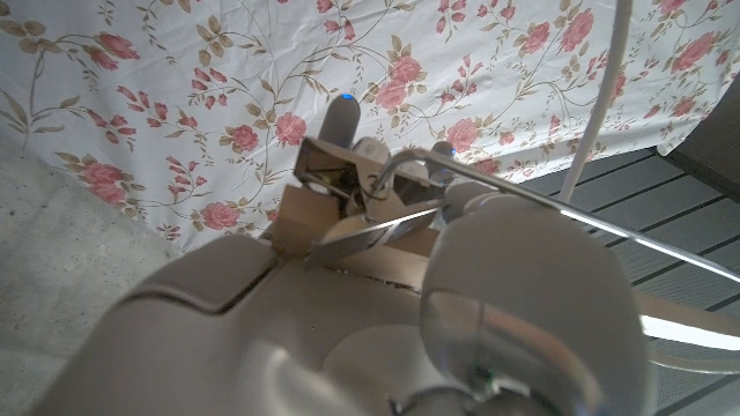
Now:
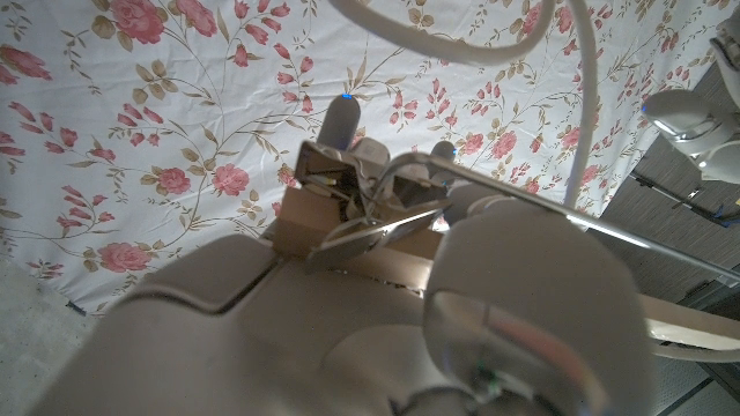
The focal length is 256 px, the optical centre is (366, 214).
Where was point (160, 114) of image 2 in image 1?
[223, 73]
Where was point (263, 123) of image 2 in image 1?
[310, 62]
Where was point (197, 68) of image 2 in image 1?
[245, 16]
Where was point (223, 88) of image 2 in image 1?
[270, 32]
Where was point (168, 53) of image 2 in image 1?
[219, 6]
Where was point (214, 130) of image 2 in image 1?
[269, 79]
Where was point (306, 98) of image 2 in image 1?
[348, 23]
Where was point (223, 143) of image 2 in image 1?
[279, 92]
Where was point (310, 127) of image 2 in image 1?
[355, 56]
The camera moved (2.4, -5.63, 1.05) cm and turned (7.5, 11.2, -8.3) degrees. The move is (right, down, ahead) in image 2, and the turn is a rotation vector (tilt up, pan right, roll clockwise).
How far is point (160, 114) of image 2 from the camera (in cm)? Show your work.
In image 1: (223, 73)
Lens distortion: small, but non-square pixels can throw off triangulation
Depth ≈ 36.3 cm
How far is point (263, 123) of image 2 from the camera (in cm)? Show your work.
In image 1: (310, 62)
Lens distortion: small, but non-square pixels can throw off triangulation
Depth ≈ 41.3 cm
